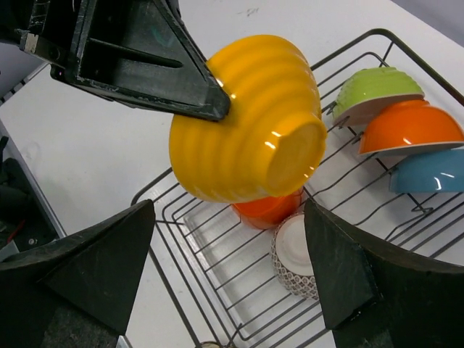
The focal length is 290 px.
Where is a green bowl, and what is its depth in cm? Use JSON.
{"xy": [373, 90], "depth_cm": 34.0}
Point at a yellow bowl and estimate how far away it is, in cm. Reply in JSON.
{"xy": [246, 119], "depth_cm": 15.8}
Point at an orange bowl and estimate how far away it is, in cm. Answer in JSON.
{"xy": [409, 127], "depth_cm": 31.5}
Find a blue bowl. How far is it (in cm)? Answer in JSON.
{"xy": [431, 170], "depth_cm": 30.2}
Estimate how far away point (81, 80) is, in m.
0.150
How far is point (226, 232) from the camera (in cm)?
44.3
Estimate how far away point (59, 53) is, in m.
0.148
